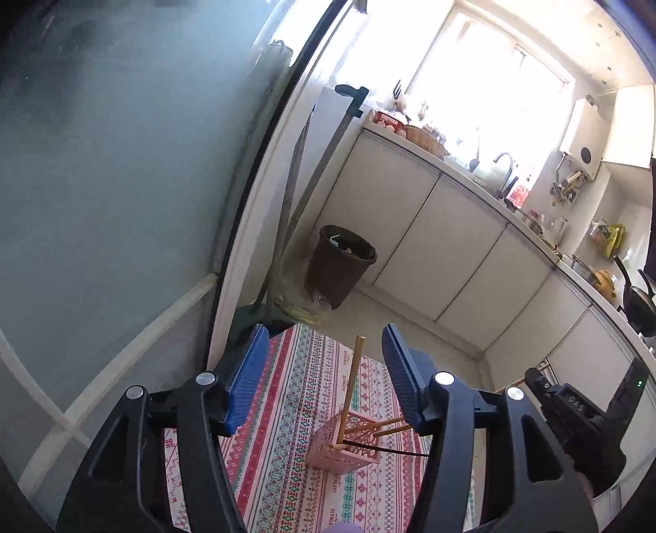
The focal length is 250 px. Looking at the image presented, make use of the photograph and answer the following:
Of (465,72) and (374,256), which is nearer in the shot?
(374,256)

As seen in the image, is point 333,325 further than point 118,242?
Yes

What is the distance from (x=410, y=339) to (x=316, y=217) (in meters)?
0.766

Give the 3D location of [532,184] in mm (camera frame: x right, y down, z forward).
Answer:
(1423, -578, 1256)

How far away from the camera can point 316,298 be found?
101.0 centimetres

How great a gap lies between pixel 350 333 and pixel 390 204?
0.602m

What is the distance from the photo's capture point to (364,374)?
529 millimetres

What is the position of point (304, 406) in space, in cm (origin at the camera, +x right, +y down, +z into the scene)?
(-4.2, 25.1, 40.8)

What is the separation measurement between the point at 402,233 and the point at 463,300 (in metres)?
0.483

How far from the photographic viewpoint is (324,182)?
3.285 ft

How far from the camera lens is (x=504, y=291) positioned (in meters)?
1.079

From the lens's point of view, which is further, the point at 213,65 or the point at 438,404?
the point at 213,65

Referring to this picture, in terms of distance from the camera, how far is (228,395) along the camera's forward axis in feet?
0.228

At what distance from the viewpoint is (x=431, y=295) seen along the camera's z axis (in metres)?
1.217

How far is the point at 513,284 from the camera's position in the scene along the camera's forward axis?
3.443 feet

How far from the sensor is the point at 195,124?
0.148 metres

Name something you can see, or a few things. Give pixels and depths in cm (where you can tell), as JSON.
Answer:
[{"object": "small pink perforated plastic basket", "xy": [347, 445]}, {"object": "worktop", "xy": [287, 410], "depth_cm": 39.1}]

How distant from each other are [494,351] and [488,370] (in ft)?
0.352
